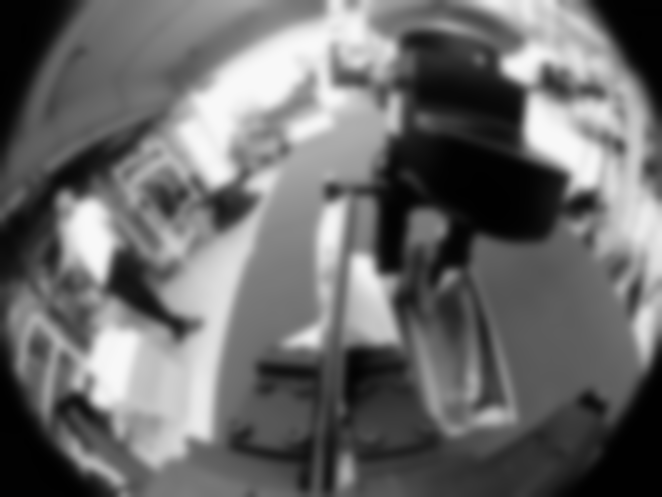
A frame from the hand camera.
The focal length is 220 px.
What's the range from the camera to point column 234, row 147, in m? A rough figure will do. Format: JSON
{"value_m": 4.6}
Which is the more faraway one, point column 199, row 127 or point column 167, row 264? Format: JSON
{"value": "point column 199, row 127"}
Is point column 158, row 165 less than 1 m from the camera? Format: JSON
{"value": false}
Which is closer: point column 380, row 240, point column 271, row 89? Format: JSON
{"value": "point column 380, row 240"}
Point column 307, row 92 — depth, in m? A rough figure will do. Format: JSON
{"value_m": 4.0}
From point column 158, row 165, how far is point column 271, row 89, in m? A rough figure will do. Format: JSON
{"value_m": 3.2}
